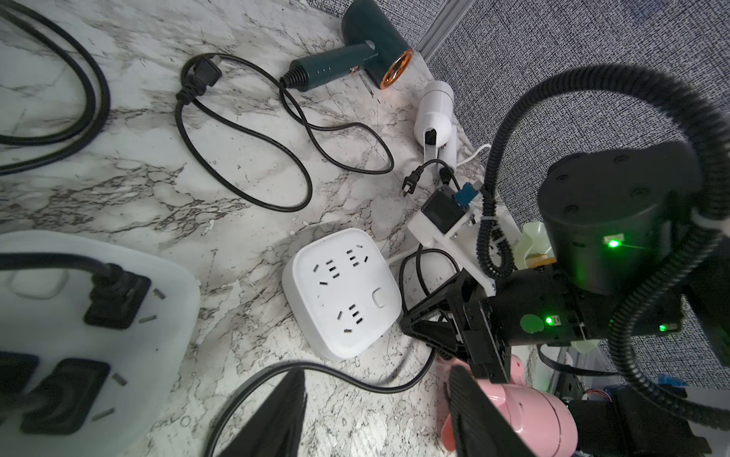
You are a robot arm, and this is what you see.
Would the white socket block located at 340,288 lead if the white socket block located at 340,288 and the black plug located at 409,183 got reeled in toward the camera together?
yes
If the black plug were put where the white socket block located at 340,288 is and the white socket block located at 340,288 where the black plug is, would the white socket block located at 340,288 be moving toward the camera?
no
